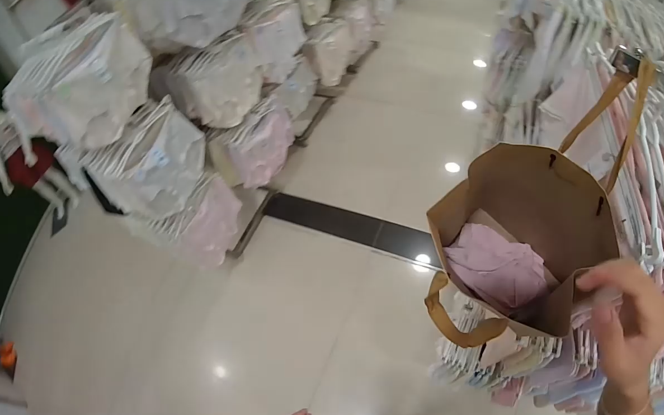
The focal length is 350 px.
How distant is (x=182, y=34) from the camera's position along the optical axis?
2.671 ft

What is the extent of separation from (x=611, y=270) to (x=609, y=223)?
0.367 feet

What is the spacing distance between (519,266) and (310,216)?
126.7cm

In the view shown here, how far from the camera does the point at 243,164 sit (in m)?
1.266

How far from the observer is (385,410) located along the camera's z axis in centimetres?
113.7

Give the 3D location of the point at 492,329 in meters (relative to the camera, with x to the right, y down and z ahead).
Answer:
(0.140, 0.104, 0.264)

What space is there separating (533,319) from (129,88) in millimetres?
961

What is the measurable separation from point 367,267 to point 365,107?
987mm

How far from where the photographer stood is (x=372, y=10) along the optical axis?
1785 mm

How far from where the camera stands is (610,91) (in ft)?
0.684

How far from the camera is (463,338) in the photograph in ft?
1.094

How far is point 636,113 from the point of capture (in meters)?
0.188

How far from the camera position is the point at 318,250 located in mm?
1489

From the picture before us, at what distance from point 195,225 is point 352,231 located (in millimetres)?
700

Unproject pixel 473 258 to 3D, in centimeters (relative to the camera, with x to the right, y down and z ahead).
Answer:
(19.7, 6.8, 44.8)

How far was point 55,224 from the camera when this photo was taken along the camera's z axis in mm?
1811

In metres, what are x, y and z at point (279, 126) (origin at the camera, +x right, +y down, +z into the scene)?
(-0.215, -0.330, 1.356)
